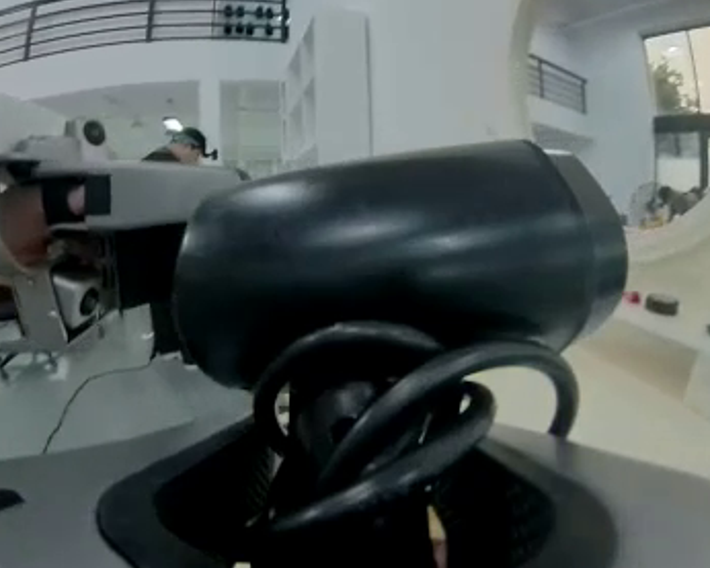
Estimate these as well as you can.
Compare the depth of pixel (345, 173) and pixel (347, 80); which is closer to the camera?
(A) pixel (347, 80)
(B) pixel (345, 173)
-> (B) pixel (345, 173)
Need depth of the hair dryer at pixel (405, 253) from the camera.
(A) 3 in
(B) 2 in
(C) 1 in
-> (A) 3 in
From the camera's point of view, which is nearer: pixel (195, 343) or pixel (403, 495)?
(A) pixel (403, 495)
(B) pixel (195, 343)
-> (A) pixel (403, 495)
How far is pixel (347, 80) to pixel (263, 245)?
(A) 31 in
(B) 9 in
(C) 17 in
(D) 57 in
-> (D) 57 in
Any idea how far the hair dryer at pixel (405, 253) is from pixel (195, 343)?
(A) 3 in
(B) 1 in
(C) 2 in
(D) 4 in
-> (A) 3 in
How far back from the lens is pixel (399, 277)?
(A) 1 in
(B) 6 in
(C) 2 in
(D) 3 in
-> (D) 3 in
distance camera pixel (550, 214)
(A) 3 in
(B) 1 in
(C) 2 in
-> (A) 3 in
